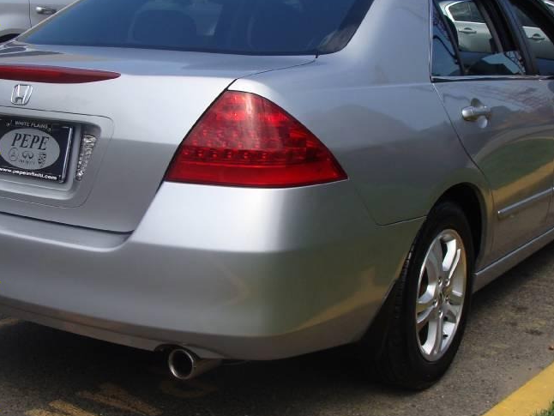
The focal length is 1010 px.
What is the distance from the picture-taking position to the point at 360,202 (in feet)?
10.8

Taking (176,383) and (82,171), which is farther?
(176,383)

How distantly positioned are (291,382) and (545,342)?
1.29 metres

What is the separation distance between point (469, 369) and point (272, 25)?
5.36 ft

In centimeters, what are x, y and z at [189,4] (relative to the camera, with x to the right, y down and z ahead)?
(-36, -84, 415)

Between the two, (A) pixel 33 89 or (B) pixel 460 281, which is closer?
(A) pixel 33 89

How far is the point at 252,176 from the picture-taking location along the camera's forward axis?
3.03 m

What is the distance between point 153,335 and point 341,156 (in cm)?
81

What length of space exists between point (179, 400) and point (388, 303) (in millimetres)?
875

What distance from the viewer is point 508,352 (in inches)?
174

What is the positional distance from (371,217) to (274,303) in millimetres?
499

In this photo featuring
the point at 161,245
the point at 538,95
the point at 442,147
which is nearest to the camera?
the point at 161,245

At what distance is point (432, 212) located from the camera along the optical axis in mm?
3755

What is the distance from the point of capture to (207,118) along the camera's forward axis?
3.08 m

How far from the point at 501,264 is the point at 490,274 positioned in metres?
0.13

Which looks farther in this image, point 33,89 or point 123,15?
point 123,15

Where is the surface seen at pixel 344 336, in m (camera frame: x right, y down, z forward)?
(0.22, 0.43, 3.39)

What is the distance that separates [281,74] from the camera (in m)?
3.23

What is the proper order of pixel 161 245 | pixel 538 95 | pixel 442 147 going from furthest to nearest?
pixel 538 95
pixel 442 147
pixel 161 245

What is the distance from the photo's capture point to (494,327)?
4.78m

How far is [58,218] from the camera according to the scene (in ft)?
10.7

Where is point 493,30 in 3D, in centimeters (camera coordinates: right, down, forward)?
(102, -84, 476)

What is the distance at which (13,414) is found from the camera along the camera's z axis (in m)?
3.60
